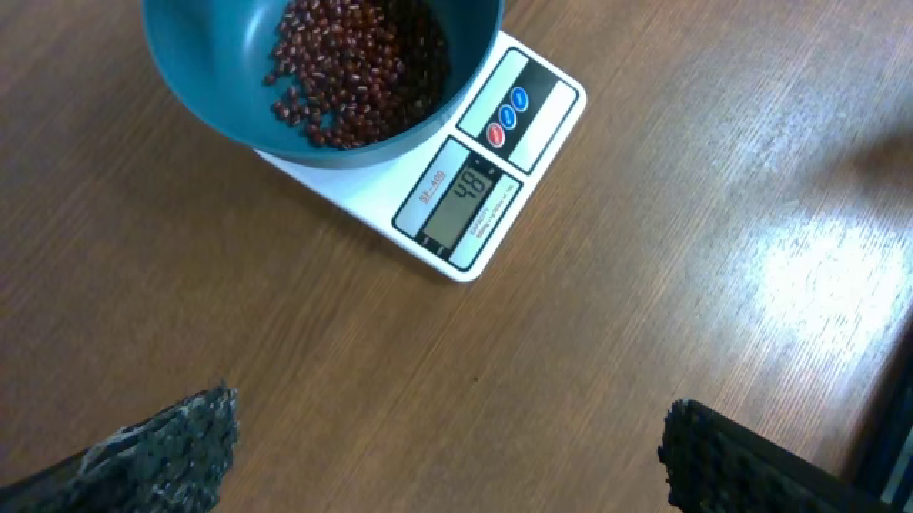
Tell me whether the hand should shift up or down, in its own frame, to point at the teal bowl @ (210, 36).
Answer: Up
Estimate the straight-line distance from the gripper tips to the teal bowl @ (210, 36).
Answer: Around 257 millimeters
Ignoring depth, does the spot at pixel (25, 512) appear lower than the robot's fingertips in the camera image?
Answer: Yes
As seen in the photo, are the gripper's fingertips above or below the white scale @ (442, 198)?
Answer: Below
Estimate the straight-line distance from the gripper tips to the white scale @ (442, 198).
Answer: Around 202 millimeters
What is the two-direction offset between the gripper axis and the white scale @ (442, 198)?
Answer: Left 9 millimeters; down 21 millimeters
